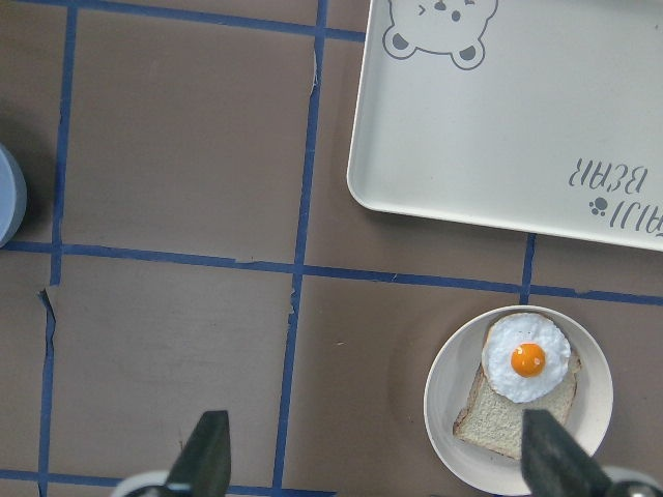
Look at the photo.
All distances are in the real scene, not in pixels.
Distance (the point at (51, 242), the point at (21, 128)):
4.5 inches
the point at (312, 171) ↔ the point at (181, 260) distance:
6.3 inches
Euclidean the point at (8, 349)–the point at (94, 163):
8.1 inches
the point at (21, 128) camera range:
18.4 inches
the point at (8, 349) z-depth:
18.9 inches
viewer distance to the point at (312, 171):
19.1 inches
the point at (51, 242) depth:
18.7 inches
